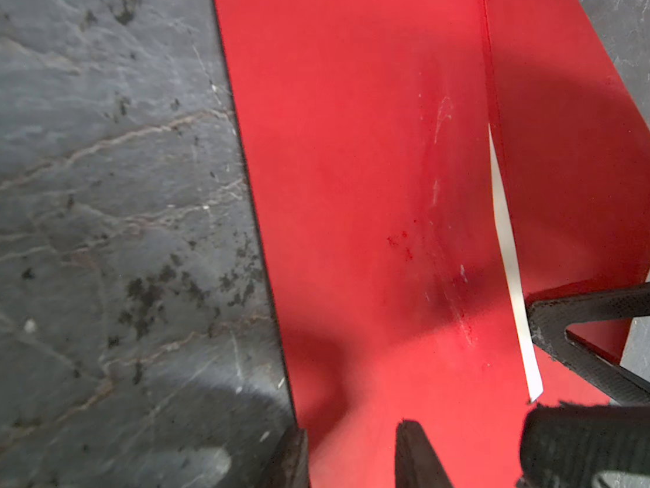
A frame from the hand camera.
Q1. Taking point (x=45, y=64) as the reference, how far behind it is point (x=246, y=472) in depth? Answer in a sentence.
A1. Along the depth axis, point (x=246, y=472) lies beyond point (x=45, y=64) by 2.2 cm.

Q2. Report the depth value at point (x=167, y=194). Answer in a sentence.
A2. The camera is separated from point (x=167, y=194) by 8.5 cm.

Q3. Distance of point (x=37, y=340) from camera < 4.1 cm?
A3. No

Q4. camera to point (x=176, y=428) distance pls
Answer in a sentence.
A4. From the lens, point (x=176, y=428) is about 8.7 cm away.

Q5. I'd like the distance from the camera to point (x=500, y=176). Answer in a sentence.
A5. The picture puts point (x=500, y=176) at a depth of 14.9 cm.

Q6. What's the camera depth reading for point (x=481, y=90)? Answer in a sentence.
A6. Measured from the camera, point (x=481, y=90) is 14.0 cm away.

